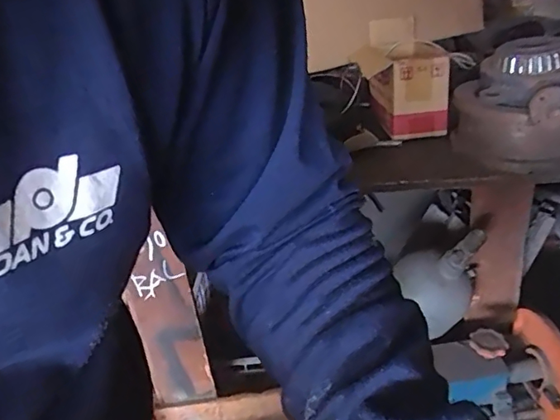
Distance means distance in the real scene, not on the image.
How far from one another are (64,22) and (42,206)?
58 mm

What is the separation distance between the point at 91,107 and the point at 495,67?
2.656 feet

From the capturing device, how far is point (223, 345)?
1.191 meters

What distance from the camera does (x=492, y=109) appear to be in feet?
2.687

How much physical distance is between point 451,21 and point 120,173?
0.978m

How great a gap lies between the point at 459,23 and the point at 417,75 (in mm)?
187

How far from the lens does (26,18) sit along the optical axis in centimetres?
15.3

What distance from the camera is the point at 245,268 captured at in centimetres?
30.2

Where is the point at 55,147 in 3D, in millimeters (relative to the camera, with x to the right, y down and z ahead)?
(-71, -20, 168)

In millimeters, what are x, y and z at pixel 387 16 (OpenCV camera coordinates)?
(232, -418, 1087)

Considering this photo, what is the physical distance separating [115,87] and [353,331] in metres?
0.157

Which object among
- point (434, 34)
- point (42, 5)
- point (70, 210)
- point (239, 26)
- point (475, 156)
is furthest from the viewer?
point (434, 34)

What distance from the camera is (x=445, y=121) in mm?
931

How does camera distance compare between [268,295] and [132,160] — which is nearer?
[132,160]

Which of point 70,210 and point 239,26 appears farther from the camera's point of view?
point 239,26

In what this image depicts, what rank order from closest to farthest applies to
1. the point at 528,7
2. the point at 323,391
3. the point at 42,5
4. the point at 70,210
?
the point at 42,5
the point at 70,210
the point at 323,391
the point at 528,7

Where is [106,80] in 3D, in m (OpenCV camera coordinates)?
(-0.056, -0.042, 0.170)

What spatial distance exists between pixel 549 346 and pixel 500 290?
139 mm

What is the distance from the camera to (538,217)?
1.082 m

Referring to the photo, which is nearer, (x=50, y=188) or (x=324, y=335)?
(x=50, y=188)

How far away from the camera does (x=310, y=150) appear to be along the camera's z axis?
269 millimetres

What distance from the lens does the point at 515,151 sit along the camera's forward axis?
836 millimetres

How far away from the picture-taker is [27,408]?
0.701 feet
